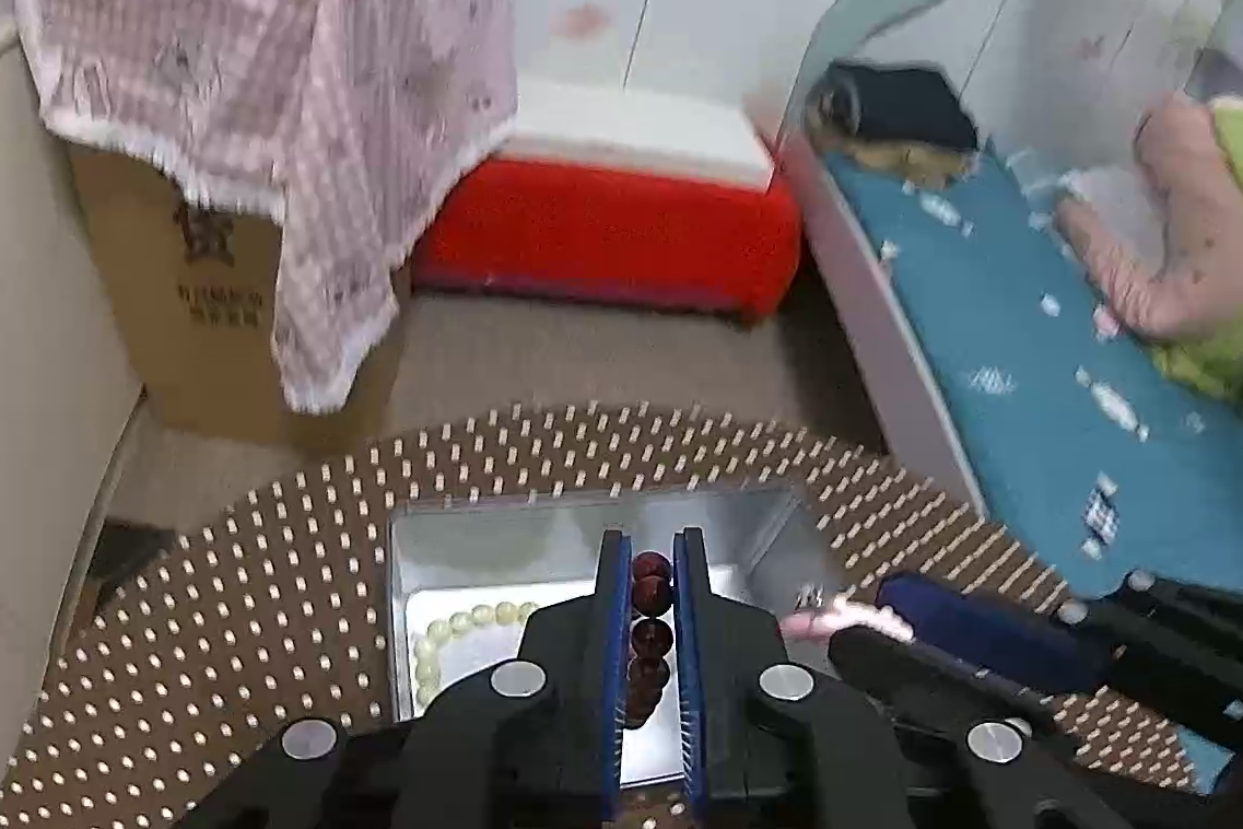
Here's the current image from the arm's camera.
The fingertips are 13.6 centimeters off the table.
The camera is 25.3 centimeters above the table.
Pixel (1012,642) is 13.5 centimeters above the table.
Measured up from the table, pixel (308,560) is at 0.0 centimeters.
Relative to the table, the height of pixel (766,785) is 17.9 centimeters.
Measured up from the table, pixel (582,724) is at 17.1 centimeters.
